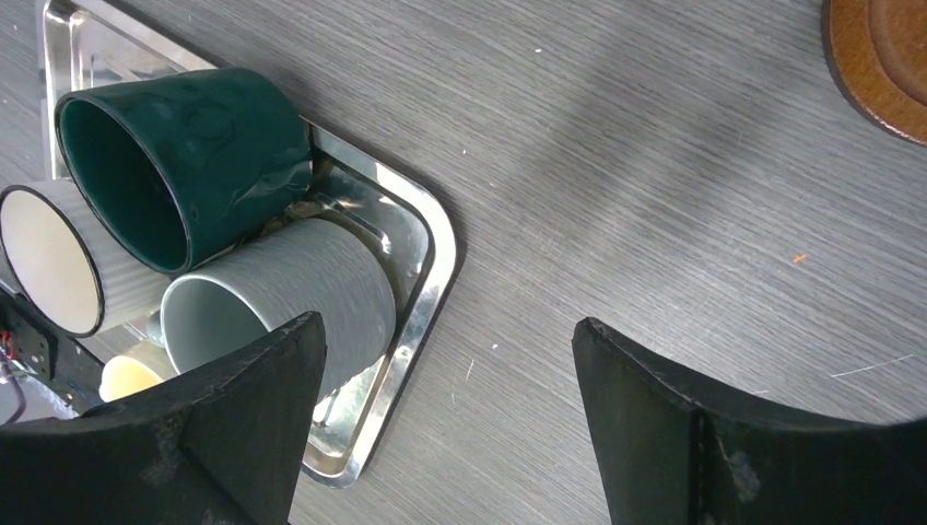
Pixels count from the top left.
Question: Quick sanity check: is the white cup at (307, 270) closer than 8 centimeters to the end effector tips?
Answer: no

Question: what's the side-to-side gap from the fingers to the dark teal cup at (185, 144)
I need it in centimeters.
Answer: About 11.5 centimeters to the left.

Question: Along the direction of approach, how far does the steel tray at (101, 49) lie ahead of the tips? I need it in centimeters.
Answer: The steel tray at (101, 49): 24.1 centimeters.

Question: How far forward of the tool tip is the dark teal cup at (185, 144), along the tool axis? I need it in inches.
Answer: Estimated 3.5 inches.

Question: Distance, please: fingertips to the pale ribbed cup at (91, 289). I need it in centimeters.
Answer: I estimate 21.2 centimeters.

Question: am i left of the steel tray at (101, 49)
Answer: no

